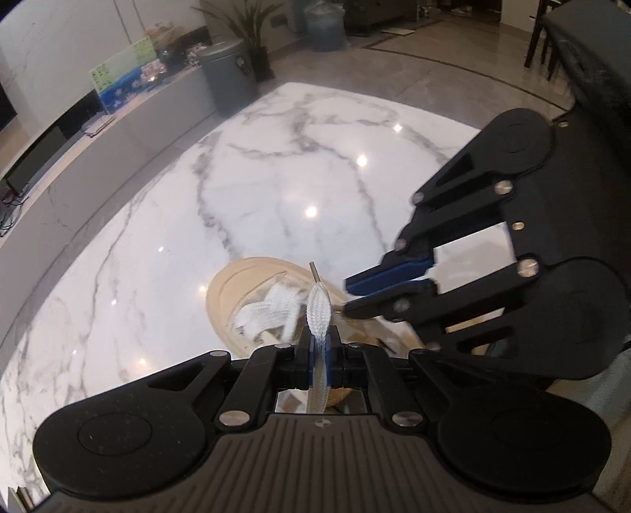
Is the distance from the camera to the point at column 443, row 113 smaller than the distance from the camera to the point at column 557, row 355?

no

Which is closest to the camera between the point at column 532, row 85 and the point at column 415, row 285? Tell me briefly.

Looks like the point at column 415, row 285.

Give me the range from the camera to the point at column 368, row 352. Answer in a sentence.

It's 4.3 inches away.

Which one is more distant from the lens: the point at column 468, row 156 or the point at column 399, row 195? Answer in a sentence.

The point at column 399, row 195 is further.

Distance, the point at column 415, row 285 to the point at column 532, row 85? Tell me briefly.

Estimated: 89.4 inches.

